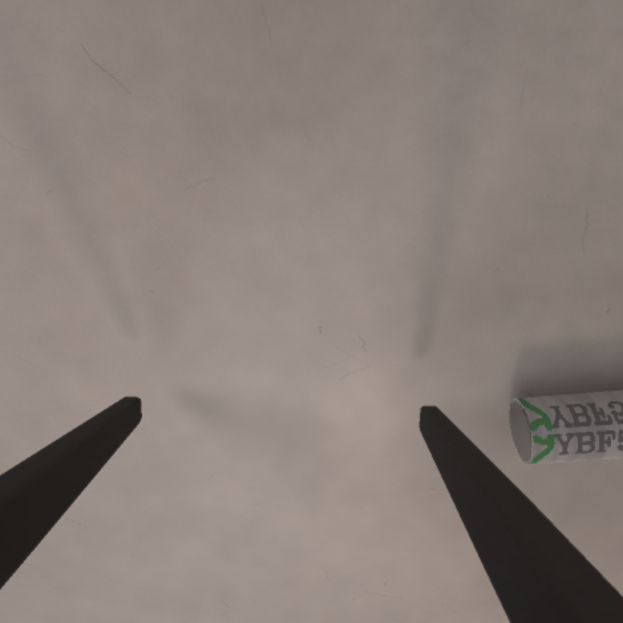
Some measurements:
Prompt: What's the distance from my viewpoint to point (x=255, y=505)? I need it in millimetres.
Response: approximately 189 millimeters

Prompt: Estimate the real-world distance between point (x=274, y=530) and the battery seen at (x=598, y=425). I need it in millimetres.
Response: approximately 143 millimeters

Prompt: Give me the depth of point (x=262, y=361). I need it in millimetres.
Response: approximately 144 millimeters

